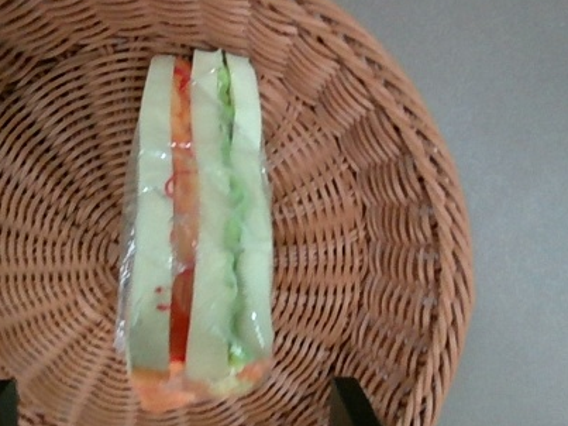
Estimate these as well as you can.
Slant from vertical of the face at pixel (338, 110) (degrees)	31
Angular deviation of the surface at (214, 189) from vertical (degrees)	62
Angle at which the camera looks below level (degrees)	77
